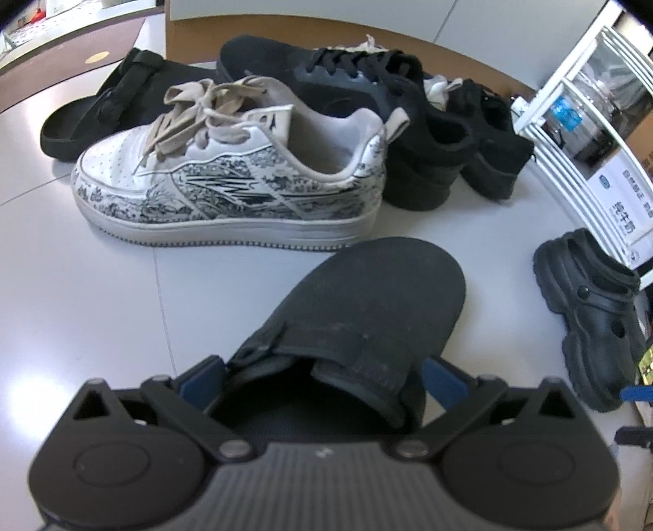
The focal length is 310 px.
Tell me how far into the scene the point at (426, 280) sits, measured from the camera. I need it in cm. Around 19.8 centimeters.
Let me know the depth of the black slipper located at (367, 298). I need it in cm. The black slipper located at (367, 298) sits about 17.8 centimeters away.
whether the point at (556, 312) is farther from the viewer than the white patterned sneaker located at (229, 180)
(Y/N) Y
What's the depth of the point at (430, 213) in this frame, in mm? 325 millimeters from the camera.
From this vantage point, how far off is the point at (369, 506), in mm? It's about 43 millimeters away.
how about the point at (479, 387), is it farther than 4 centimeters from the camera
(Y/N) Y
